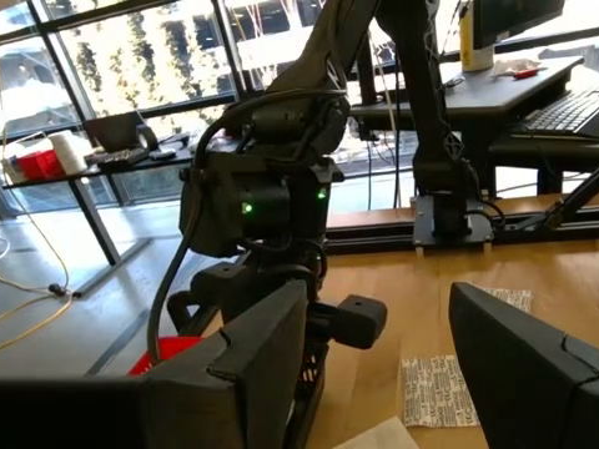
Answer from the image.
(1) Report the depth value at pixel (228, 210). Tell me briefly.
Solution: Looks like 11.4 in.
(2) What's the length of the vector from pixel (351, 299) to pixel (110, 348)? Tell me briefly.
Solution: ~80.0 in
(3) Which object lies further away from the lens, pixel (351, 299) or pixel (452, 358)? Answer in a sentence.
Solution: Pixel (452, 358) is deeper.
